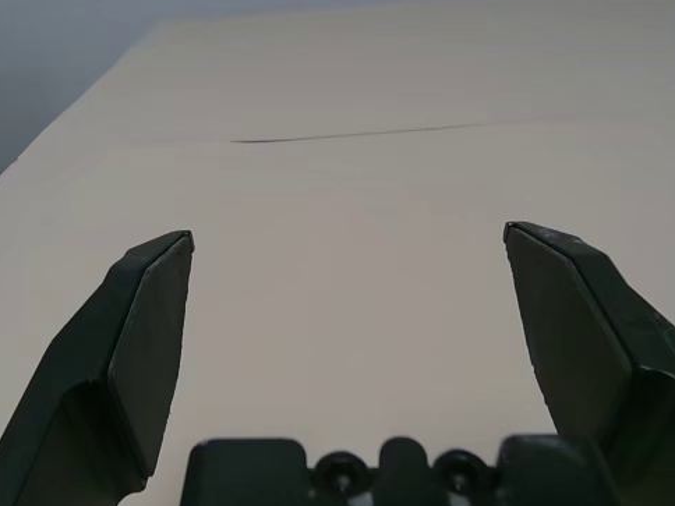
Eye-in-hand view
In this image, the depth of pixel (x=9, y=92) is roughly 108 cm.
In this image, the depth of pixel (x=625, y=466) is roughly 8 cm.
In this image, the depth of pixel (x=368, y=395) is roughly 23 cm.
In this image, the depth of pixel (x=663, y=32) is roughly 65 cm.
In this image, the depth of pixel (x=130, y=273) is roughly 9 cm.
In this image, the depth of pixel (x=324, y=335) is roughly 26 cm.
